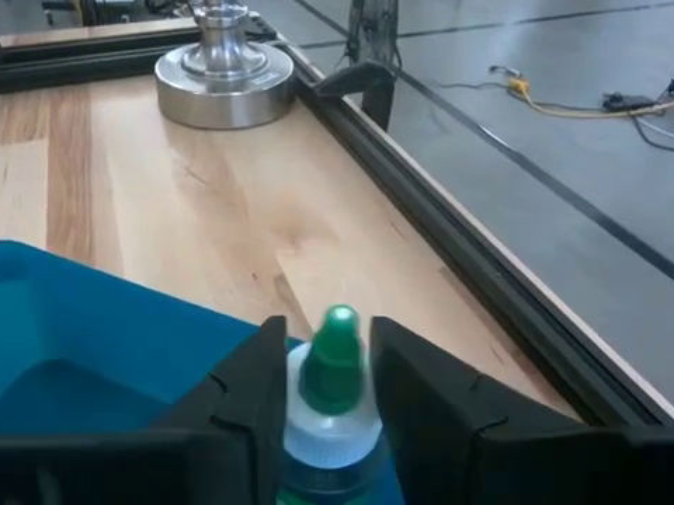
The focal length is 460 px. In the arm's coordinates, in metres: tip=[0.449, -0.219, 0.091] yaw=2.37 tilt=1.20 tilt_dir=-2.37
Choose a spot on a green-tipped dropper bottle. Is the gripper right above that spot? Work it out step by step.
Green-tipped dropper bottle: at (326, 393)
Where the gripper would land: (294, 498)
Error right in the image ≈ -0.003 m
Error up in the image ≈ -0.020 m (as if seen from straight overhead; perspective puts the point's pixel above the landing spot)
Image right, in the arm's axes = (cos(yaw), sin(yaw)) = (cos(2.37), sin(2.37)) = (-0.717, 0.697)
Image up, in the arm's axes = (-sin(yaw), cos(yaw)) = (-0.697, -0.717)
Move = error right × image right + error up × image up = -0.003 × (-0.717, 0.697) + (-0.020) × (-0.697, -0.717) = (0.016, 0.012) m
Target = tip + move = (0.449, -0.219) + (0.016, 0.012) = (0.465, -0.207) m
Length of the move = √(0.016² + 0.012²) = 0.02000 m
Lined up (within 0.02 m)? 0.02000 ≥ 0.02, so no
